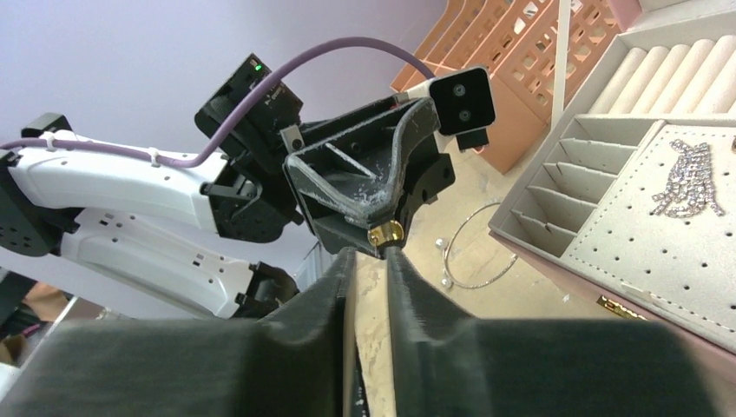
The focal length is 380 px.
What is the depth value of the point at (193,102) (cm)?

65.2

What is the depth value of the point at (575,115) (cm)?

26.5

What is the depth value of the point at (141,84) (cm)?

62.7

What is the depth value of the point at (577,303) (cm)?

27.6

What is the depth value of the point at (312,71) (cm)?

66.2

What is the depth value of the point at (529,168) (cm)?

26.7

